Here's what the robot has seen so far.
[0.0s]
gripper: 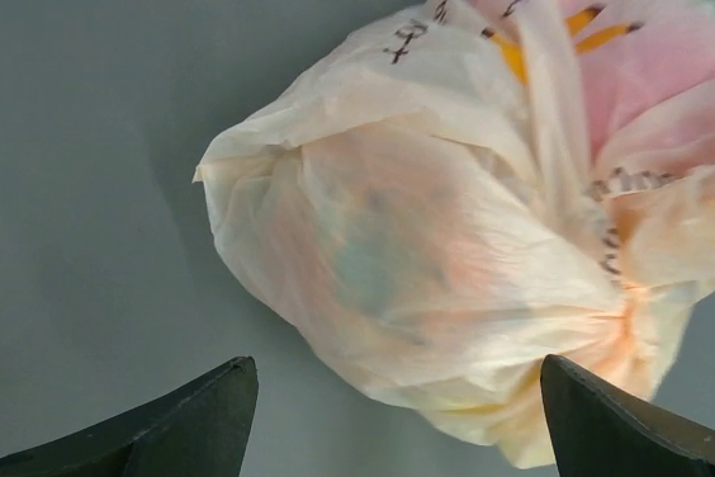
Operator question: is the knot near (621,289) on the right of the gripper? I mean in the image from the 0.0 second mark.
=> Yes.
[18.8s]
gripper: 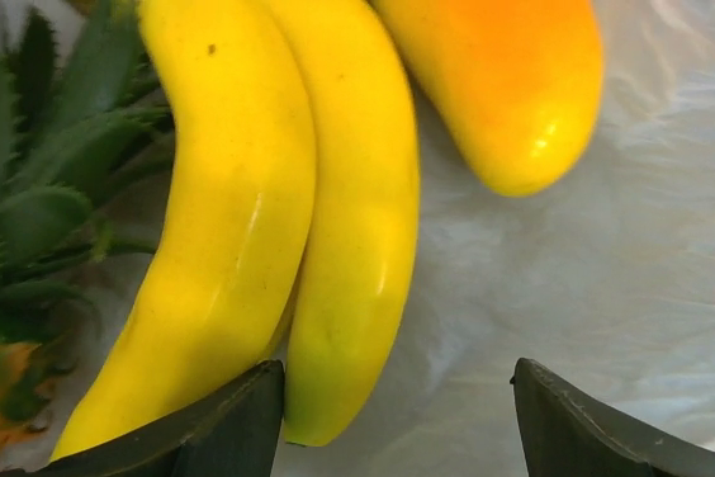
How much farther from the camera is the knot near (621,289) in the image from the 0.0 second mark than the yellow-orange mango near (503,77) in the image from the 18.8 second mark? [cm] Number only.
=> 4.4
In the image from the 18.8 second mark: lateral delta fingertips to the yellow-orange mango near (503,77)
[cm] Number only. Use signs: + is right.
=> 3.0
